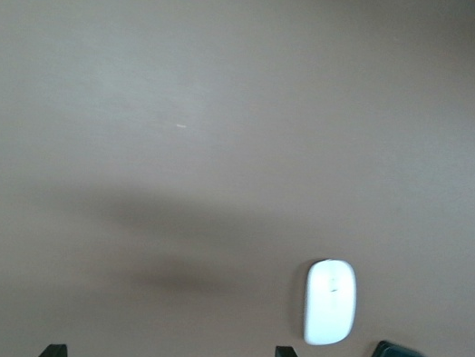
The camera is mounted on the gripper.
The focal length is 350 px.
- the white mouse at pixel (331, 287) observed depth: 42.8 cm
- true width of the white mouse at pixel (331, 287): 6.2 cm
- the white mouse at pixel (331, 287) end-to-end length: 10.9 cm
